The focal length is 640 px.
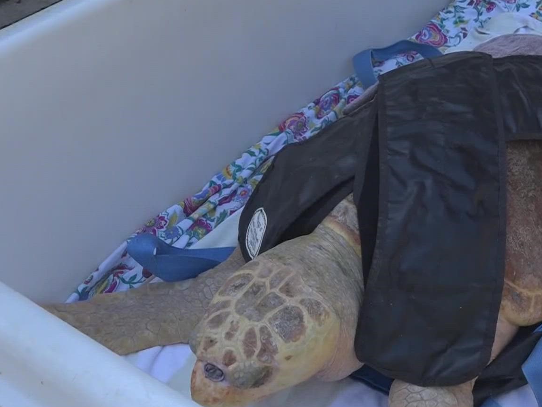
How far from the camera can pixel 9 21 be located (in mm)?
1849

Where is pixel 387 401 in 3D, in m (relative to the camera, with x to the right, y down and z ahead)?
(0.14, 0.24, 0.78)

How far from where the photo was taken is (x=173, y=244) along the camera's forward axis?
1.06 meters

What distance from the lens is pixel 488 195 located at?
2.28ft

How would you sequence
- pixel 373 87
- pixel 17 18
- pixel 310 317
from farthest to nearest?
1. pixel 17 18
2. pixel 373 87
3. pixel 310 317

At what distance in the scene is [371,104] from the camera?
806mm

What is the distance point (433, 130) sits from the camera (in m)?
0.71

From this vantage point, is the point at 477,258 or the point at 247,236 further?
the point at 247,236

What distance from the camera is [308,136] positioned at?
4.10ft

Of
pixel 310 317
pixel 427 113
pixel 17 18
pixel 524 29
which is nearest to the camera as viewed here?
pixel 310 317

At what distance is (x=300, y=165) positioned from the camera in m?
0.83

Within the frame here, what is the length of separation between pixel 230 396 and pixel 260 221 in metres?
0.26

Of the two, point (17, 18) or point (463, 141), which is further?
point (17, 18)

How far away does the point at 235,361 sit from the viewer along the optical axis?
1.89ft

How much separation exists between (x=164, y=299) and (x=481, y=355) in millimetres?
432

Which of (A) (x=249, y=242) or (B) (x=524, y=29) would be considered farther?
(B) (x=524, y=29)

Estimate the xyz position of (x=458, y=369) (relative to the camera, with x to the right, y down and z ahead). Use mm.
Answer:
(201, 178, 676)

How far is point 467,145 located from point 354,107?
281 mm

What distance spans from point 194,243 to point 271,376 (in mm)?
484

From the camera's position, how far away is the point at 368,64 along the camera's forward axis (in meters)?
1.32

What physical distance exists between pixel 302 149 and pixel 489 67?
26 cm

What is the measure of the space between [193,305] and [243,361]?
1.02 ft

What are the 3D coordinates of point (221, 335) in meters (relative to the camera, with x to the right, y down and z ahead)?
(-0.04, 0.12, 0.58)
